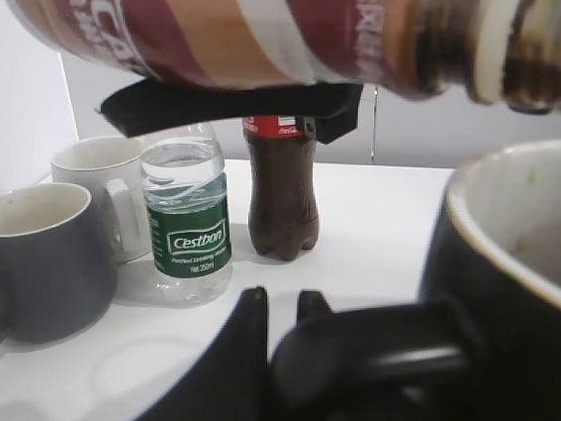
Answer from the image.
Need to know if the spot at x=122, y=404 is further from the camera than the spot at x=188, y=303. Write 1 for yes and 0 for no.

0

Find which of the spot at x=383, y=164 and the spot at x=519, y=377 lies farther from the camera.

The spot at x=383, y=164 is the more distant one.

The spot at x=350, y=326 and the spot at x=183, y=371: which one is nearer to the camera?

Closer: the spot at x=350, y=326

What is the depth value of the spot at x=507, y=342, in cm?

6.6 cm or so.

